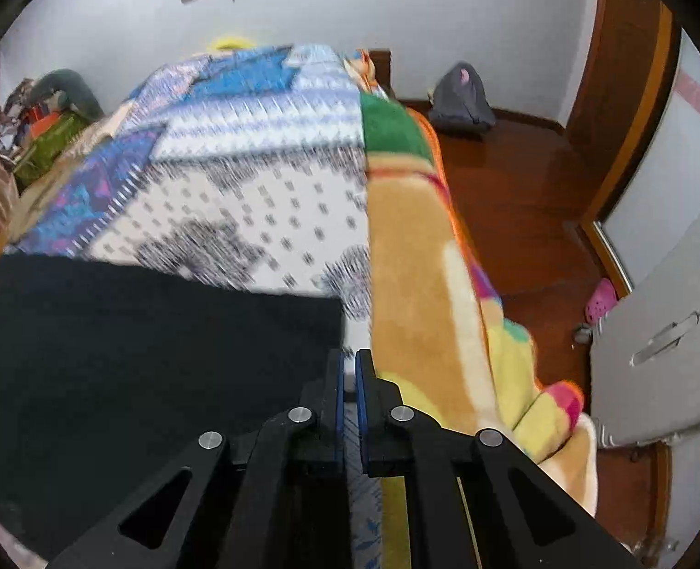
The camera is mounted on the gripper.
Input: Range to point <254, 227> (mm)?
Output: 191 mm
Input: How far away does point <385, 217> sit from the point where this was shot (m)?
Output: 0.194 m
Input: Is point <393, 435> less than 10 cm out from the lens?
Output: Yes
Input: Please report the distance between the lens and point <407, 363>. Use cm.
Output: 14.0 cm
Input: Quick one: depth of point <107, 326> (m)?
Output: 0.120 m
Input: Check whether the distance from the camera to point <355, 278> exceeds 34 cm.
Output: No
